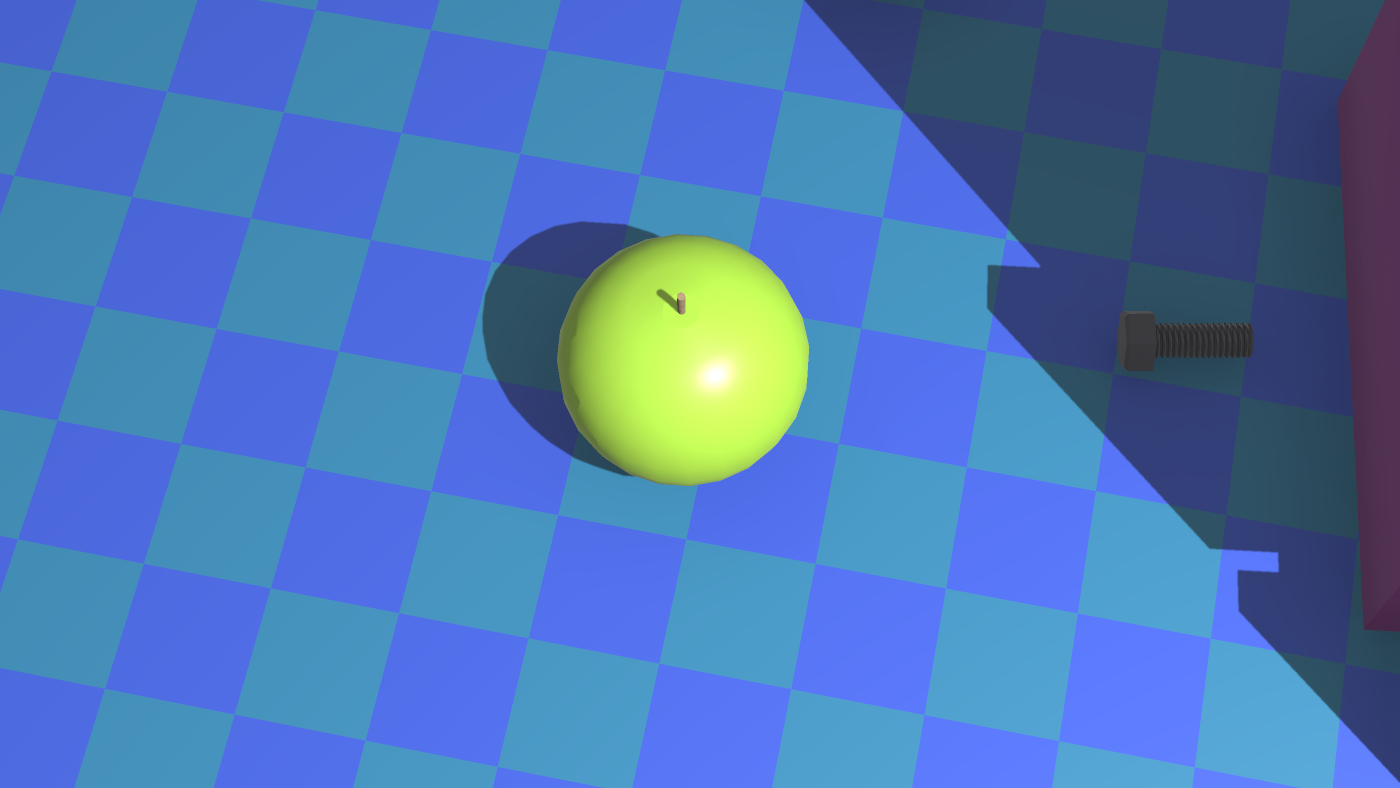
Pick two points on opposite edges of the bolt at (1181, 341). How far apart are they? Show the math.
Physical size ~ 4.5 cm
Edge pixels: (1117, 341), (1253, 341)
Size in the image = 1253 - 1117 = 136 px
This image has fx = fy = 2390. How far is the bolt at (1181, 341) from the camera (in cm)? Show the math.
Distance from the camera = focal length * physical size / size in the image = 2390 * 4.5 / 136 = 79.1 cm
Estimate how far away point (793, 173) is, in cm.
82.0
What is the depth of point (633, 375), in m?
0.717
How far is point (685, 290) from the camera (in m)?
0.722
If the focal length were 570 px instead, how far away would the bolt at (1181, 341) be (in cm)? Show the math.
Distance from the camera = focal length * physical size / size in the image = 570 * 4.5 / 136 = 18.9 cm
